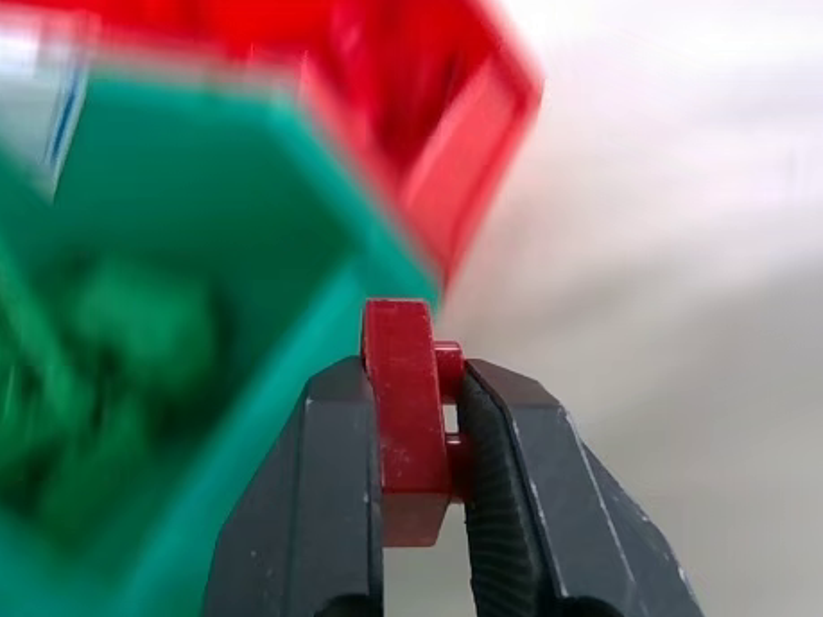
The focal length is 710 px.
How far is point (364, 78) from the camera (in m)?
0.273
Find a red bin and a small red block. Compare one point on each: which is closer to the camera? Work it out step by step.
Red bin: pixel (456, 176), depth ≈ 21.9 cm
Small red block: pixel (411, 418), depth ≈ 9.1 cm
Comparison: 9.1 < 21.9
Answer: small red block
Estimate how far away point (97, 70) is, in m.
0.171
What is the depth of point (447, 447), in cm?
8.7
